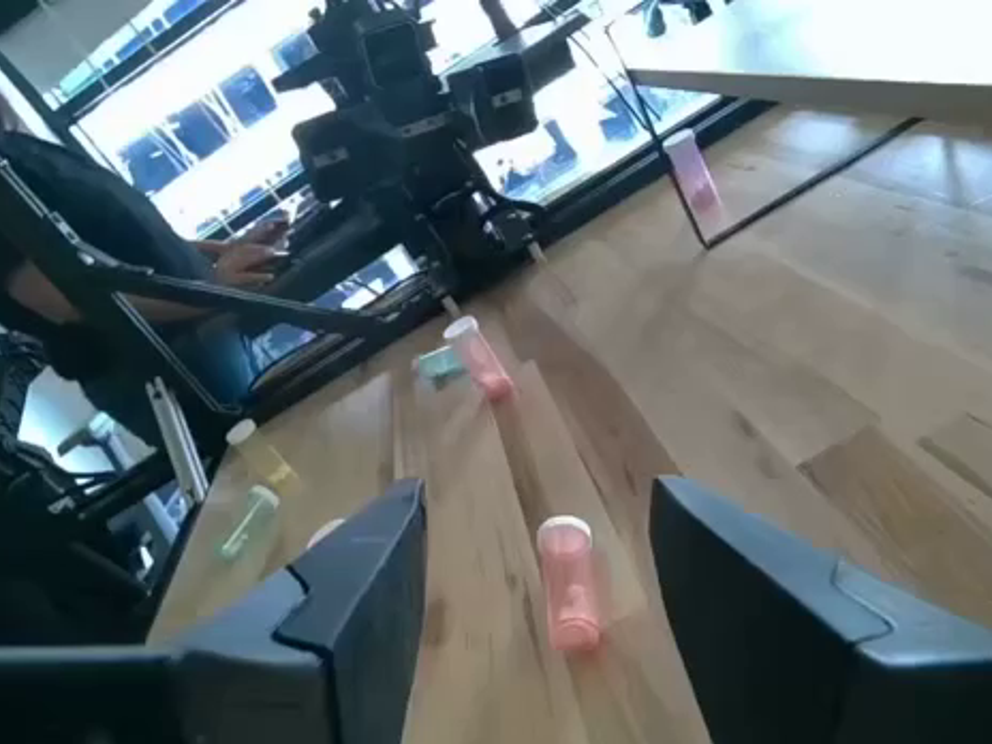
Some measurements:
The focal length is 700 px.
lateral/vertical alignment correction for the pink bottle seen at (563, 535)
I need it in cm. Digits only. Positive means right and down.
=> (2.7, 13.2)
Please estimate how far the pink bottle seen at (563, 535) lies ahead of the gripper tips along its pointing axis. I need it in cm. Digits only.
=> 19.4
